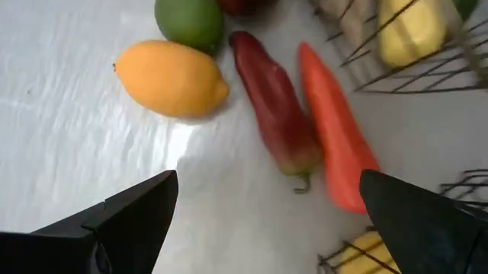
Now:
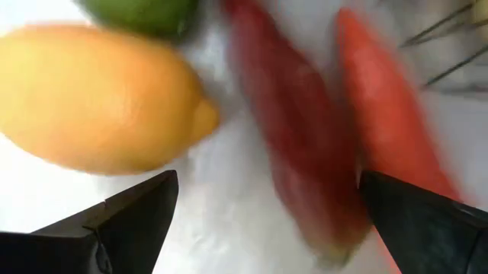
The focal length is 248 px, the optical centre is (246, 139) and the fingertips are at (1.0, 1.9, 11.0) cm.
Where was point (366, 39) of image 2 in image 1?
[315, 59]
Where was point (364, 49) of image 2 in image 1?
[313, 64]
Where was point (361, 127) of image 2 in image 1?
[311, 107]
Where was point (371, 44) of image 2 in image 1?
[318, 61]
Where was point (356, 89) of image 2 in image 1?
[308, 85]
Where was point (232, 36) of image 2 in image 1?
[238, 54]
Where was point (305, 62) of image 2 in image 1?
[277, 66]
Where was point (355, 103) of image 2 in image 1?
[308, 92]
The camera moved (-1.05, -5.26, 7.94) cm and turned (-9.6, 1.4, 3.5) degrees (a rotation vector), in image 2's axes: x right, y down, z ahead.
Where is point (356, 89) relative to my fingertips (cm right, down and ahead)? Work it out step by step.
Match in image 1: (308, 85)
Lens distortion: small
Corrected for the turn = (308, 85) rotated by (9.6, -1.4, -3.5) degrees = (300, 36)
Parallax in x = 300 - 356 = -56 px
Pixels from centre = 300 - 246 = 54 px
Depth = (focal length × move right - pixels from centre × move ahead) / parallax = (248 × (-1.05) - 54 × 7.94) / (-56) = (-260.4 - 428.76) / (-56) = -689.16 / (-56) = 12.3 cm
Right of the camera = (x - centre x) × depth / focal length = (356 - 246) × 12.3 / 248 = 5.5 cm
Down from the camera = (y - centre y) × depth / focal length = (89 - 139) × 12.3 / 248 = -2.5 cm
From the fingertips = (right, down, depth) - fingertips = (5.5, -2.5, 12.3) - (1.0, 1.9, 11.0) = (4.5, -4.4, 1.3) cm
If I closed now, would that point be between the fingertips? no
